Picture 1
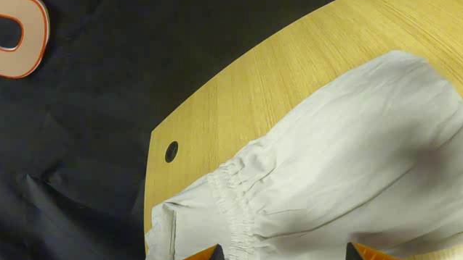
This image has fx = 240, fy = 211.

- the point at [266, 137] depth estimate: 11.8 in
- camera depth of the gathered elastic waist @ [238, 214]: 10.5 in
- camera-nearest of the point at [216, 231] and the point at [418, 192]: the point at [418, 192]
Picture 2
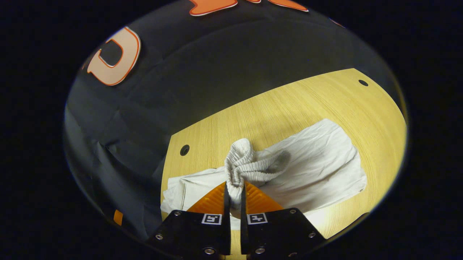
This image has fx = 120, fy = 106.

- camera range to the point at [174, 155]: 17.4 in
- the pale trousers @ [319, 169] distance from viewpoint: 6.7 in
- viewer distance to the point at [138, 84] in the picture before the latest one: 20.3 in
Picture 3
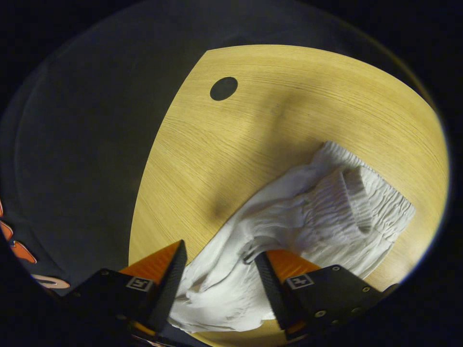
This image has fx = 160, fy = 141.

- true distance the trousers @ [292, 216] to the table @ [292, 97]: 6.6 in
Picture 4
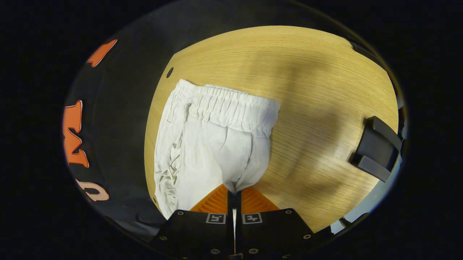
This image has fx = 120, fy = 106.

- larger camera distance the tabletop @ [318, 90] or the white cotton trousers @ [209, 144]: the white cotton trousers
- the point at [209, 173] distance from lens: 6.6 in
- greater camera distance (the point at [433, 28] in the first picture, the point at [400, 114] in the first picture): the point at [433, 28] in the first picture
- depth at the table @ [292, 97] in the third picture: 6.7 in
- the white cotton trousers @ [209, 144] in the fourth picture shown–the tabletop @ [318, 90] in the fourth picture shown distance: 6.4 in
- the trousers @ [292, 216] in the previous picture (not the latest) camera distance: 5.8 in
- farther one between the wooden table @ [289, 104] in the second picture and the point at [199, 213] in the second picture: the wooden table @ [289, 104] in the second picture
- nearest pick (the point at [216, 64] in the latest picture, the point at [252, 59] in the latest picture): the point at [252, 59] in the latest picture
